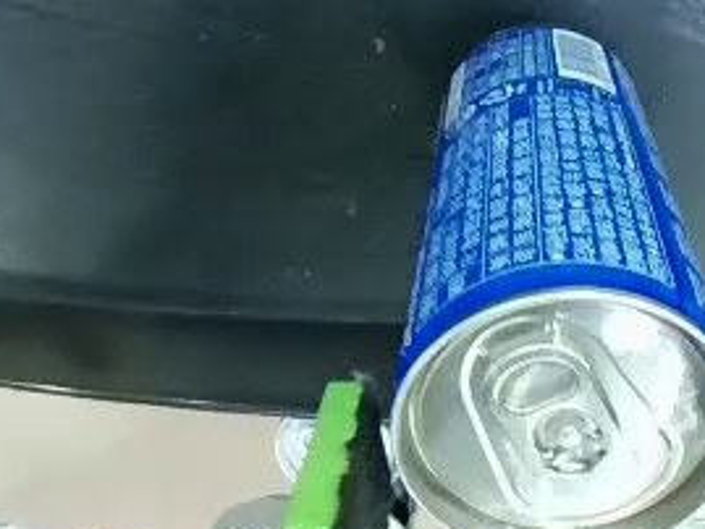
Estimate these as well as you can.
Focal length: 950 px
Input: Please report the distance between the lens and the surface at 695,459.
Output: 127 millimeters.
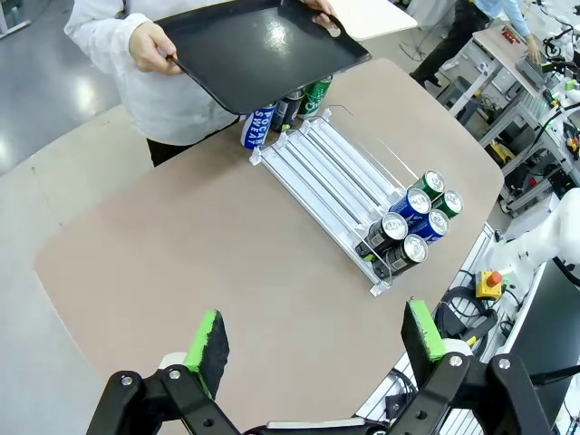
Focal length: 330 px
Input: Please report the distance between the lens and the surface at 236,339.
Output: 519 millimeters.
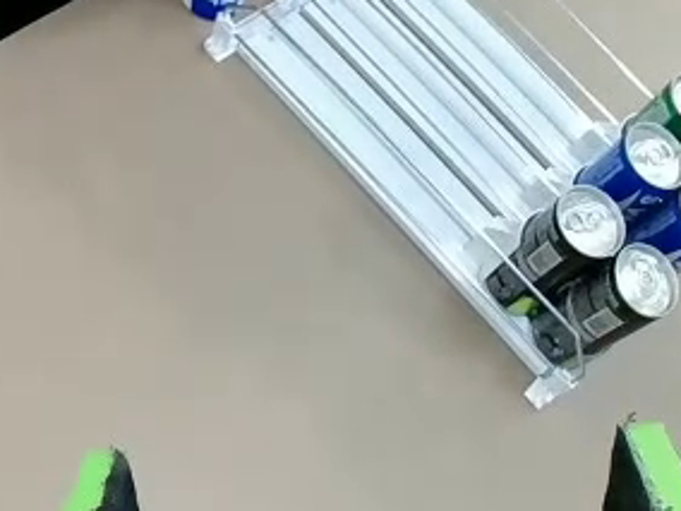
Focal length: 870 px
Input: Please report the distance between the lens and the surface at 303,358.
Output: 592 millimeters.
